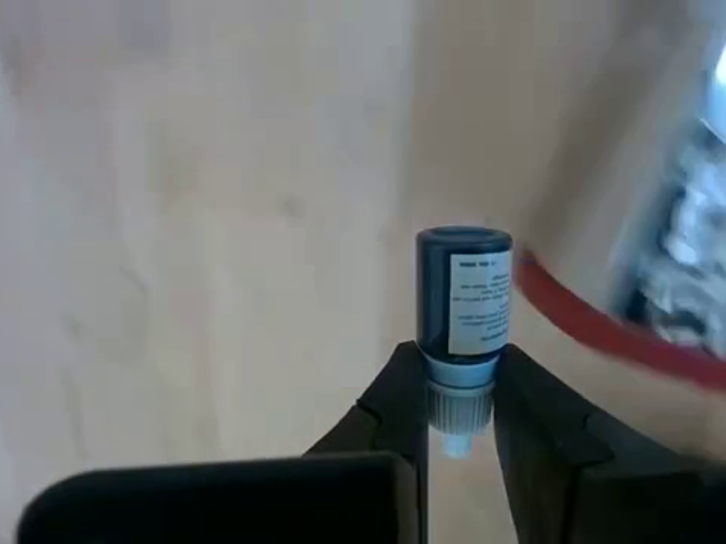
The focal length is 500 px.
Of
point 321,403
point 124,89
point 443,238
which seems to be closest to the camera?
point 443,238

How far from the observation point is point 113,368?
0.294 m

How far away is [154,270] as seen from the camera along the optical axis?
0.265 m

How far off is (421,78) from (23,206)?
20.5 centimetres

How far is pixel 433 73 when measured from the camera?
0.211m

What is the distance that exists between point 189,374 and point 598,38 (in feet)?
0.875

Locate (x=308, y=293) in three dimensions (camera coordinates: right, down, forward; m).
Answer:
(-0.027, 0.011, 0.260)

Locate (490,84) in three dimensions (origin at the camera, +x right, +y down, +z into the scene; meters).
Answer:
(0.056, -0.082, 0.210)

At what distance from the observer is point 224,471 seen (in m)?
0.038

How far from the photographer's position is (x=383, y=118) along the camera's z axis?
0.726ft

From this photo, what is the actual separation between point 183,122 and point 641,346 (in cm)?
20.9

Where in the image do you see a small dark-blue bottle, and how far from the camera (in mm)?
[465, 299], 84 mm

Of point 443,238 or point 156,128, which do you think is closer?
point 443,238

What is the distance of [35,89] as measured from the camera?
0.775 ft

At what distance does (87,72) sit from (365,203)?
5.28 inches

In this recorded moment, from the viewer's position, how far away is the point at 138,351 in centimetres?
28.7

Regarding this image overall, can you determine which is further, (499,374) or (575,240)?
(575,240)

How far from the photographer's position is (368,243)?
246 mm
